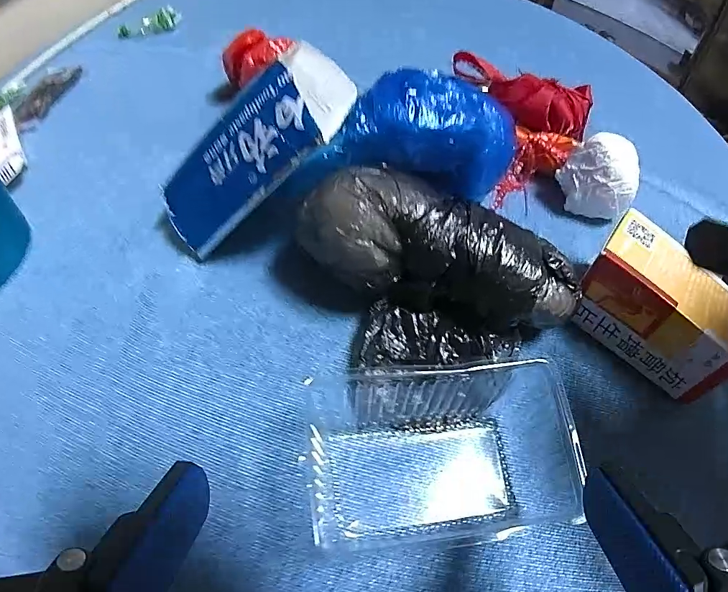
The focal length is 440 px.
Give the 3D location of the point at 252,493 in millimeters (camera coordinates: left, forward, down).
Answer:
(40, 142, 69)

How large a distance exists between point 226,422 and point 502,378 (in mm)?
107

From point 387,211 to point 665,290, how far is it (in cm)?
11.4

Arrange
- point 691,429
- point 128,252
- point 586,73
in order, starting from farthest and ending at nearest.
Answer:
point 586,73, point 128,252, point 691,429

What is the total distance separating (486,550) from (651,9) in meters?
3.190

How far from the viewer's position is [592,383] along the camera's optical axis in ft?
0.570

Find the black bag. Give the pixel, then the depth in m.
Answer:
[436,255], 0.155 m

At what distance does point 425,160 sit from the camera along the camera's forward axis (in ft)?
0.546

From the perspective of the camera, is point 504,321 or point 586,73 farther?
point 586,73

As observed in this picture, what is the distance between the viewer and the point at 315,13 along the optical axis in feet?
1.277

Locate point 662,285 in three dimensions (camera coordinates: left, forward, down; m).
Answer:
(-0.119, 0.148, -0.007)

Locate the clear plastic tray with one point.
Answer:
(436,457)

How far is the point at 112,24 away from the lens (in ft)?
1.307

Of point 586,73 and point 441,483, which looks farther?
point 586,73

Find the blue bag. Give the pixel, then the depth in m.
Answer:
[430, 130], 0.160 m

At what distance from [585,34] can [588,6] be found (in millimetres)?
2707

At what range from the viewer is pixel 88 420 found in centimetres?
15.1

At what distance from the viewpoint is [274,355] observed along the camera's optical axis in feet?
0.568

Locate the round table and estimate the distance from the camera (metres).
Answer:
(121, 364), 0.166 metres

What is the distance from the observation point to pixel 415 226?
0.510ft

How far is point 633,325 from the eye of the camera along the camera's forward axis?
162 millimetres
